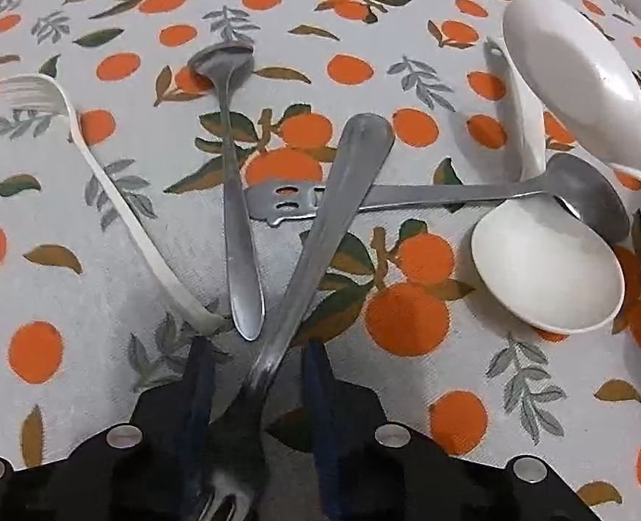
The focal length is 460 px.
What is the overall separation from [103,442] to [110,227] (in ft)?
0.307

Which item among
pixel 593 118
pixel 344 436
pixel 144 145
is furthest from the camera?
pixel 144 145

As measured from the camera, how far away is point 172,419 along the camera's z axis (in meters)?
0.084

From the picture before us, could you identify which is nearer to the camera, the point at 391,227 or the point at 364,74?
the point at 391,227

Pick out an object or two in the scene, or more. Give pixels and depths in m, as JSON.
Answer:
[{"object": "plastic fork", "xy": [104, 185], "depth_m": 0.150}, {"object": "soup spoon", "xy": [545, 270], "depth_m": 0.143}, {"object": "ladle", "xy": [453, 196], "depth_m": 0.164}, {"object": "teaspoon", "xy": [234, 185], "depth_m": 0.158}]

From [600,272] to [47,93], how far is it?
0.236 metres

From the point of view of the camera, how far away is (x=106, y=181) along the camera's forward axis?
0.495 ft

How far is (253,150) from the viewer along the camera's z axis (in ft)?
0.548

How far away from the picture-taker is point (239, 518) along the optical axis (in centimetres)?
11.0

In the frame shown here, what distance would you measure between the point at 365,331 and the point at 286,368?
2.7cm

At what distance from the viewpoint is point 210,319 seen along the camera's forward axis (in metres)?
0.132

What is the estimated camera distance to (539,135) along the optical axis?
0.175 m

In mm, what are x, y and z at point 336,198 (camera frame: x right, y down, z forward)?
(6, -22, 159)

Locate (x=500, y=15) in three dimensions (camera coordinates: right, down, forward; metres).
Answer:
(0.116, -0.147, 0.236)

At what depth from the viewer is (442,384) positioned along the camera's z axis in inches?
5.25

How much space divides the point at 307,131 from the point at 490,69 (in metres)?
0.110

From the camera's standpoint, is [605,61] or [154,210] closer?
[605,61]

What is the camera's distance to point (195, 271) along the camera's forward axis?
14.2 centimetres
